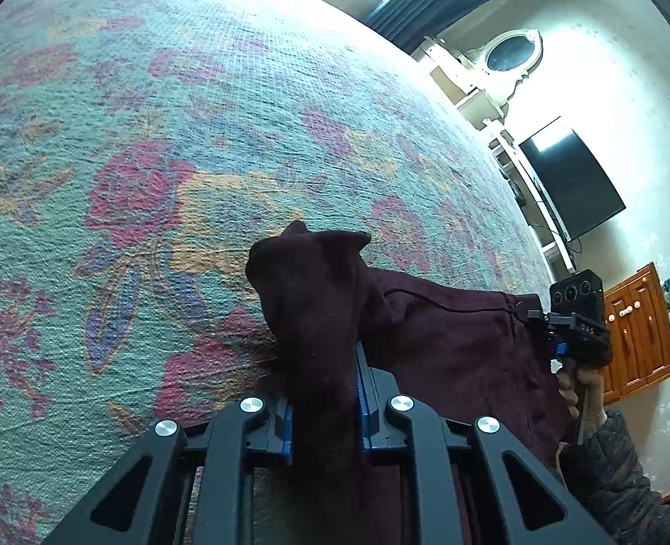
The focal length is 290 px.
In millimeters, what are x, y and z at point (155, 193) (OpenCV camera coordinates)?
(-85, -38, 112)

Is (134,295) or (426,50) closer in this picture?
(134,295)

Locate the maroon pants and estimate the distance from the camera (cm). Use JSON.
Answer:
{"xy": [453, 338], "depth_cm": 18.9}

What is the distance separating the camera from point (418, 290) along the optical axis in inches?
7.37

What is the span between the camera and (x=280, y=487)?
90mm

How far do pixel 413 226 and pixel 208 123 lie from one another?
190 mm

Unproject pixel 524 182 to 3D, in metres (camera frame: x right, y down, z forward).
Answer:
(1.425, -0.675, 1.707)

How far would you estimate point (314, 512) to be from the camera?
88mm

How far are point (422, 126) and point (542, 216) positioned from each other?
1.693 metres

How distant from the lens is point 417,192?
293 millimetres

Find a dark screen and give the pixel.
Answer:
[571, 180]

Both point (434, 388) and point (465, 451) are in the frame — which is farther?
point (434, 388)

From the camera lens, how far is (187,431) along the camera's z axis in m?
0.067

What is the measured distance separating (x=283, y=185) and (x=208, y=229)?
6.3 cm

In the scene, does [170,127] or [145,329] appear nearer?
[145,329]

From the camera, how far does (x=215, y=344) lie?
4.11 inches

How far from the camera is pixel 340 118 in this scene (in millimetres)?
263

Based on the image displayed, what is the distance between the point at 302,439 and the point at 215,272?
0.257ft

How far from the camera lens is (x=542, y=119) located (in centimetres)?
165.0
